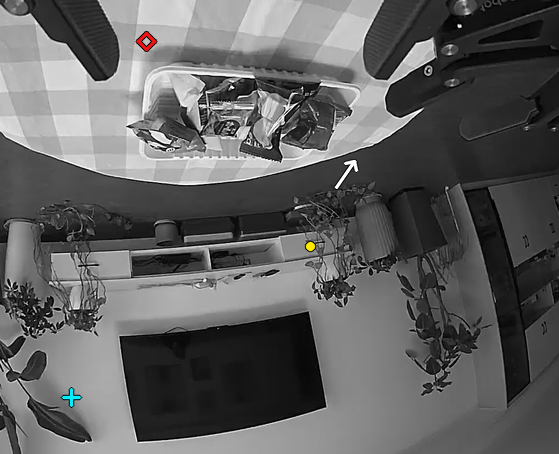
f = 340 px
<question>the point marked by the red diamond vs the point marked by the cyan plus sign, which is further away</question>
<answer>The point marked by the cyan plus sign.</answer>
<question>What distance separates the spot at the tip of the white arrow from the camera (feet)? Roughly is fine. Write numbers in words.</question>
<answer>Six feet.</answer>
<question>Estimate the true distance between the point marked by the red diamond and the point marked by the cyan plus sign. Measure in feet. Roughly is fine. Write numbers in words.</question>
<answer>Eight feet.</answer>
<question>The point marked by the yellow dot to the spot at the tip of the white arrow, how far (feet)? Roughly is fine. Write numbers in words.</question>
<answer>Two feet.</answer>
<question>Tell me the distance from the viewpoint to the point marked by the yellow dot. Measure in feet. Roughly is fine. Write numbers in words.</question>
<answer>Eight feet.</answer>
